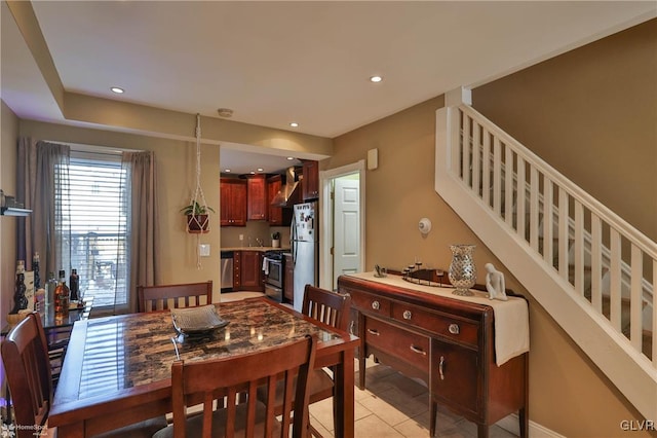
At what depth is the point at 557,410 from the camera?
206 cm

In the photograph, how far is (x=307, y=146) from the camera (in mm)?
4043

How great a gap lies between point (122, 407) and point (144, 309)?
115cm

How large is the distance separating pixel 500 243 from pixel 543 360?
31.2 inches

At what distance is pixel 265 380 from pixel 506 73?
2562 millimetres

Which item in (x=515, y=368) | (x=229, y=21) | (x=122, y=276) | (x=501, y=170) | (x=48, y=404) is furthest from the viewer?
(x=122, y=276)

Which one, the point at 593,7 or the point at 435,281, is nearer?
the point at 593,7

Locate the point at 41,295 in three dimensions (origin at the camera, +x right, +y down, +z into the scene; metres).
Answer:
(-2.17, 0.58, 2.49)

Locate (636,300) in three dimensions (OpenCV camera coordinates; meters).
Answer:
(1.62, 0.43, 1.73)

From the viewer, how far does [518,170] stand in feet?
7.56

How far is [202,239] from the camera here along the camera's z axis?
3492mm

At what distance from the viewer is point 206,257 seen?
138 inches

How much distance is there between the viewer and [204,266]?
138 inches

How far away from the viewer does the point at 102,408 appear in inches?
40.2

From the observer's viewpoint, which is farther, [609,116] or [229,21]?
[609,116]

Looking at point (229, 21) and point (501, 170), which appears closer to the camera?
point (229, 21)

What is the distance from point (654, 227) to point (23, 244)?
4477 mm

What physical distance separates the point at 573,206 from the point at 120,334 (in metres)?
3.07

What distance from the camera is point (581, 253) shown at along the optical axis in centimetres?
198

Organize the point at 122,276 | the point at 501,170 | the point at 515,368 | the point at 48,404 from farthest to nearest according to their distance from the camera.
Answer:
the point at 122,276, the point at 501,170, the point at 515,368, the point at 48,404

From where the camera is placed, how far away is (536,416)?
7.10ft

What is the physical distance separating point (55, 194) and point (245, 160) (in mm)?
3030

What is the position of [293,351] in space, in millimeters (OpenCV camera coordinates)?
(-123, 458, 1145)
